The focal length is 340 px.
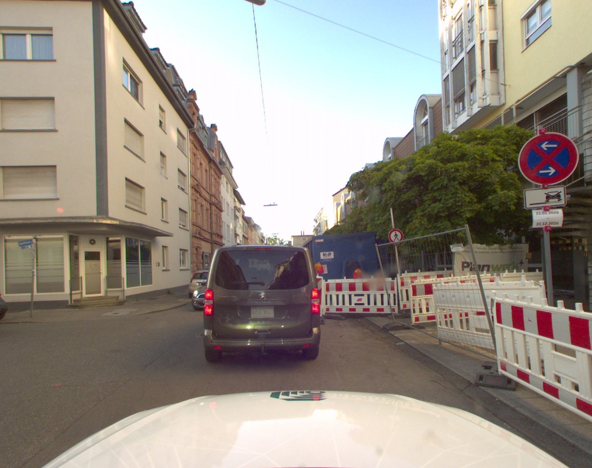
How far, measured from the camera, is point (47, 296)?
13078 mm

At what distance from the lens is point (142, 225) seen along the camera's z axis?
578 inches

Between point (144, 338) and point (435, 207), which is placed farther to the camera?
point (435, 207)

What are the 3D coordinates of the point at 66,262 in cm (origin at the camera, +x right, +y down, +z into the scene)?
(-909, 113, 1327)

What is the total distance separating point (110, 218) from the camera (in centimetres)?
1391

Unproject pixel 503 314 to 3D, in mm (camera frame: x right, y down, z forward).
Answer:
(2439, 937, 3929)

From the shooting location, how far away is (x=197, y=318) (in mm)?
10002

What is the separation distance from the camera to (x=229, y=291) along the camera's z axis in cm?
501

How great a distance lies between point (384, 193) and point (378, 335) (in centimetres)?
440

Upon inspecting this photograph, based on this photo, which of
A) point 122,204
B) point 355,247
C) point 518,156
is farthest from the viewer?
point 122,204

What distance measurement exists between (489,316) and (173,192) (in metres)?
21.3

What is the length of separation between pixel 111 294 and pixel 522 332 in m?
15.4

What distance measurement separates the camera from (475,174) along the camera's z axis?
28.4 ft

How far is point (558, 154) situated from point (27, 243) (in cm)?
1403

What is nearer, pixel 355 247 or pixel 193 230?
pixel 355 247

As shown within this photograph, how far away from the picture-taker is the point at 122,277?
1476 cm

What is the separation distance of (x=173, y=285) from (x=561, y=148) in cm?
2078

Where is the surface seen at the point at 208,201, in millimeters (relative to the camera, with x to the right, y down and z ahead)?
(-8233, -2936, 32118)

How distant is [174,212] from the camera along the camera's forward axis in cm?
2221

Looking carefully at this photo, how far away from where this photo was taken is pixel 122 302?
14348 mm

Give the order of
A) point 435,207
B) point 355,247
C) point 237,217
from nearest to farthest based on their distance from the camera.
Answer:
point 435,207 → point 355,247 → point 237,217

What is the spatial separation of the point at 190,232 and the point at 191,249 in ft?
4.28

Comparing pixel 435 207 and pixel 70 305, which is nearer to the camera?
pixel 435 207
